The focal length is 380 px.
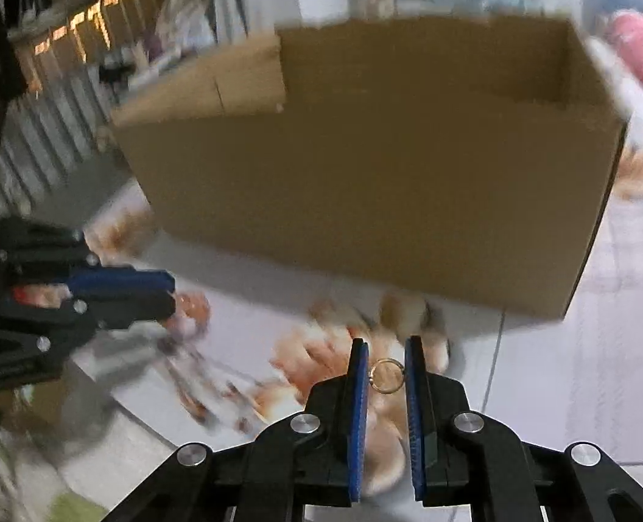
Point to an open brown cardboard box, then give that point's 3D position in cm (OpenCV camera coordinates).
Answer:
(382, 153), at (2.5, -4.6, 15.5)

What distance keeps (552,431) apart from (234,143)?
8.34 inches

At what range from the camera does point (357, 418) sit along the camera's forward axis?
0.081 m

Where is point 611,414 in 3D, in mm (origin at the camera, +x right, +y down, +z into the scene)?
(121, 68, 115)

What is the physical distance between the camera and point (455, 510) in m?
0.121

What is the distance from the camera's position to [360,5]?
183.5 centimetres

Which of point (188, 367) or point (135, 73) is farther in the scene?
point (135, 73)

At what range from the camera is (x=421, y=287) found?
0.204 meters

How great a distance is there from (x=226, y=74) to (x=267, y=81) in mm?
62

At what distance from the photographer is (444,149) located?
13.8 cm

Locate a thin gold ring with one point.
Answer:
[385, 376]

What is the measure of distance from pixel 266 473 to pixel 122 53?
291.3cm

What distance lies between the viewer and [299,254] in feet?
0.778

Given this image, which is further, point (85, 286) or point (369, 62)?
point (369, 62)

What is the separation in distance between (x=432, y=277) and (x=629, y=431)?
0.419 ft

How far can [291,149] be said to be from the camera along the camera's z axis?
0.587 feet

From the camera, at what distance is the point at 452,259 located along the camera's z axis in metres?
0.178

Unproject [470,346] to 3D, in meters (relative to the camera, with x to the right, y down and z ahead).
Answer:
(0.073, 0.043, 0.173)

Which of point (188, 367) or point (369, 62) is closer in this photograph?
point (188, 367)
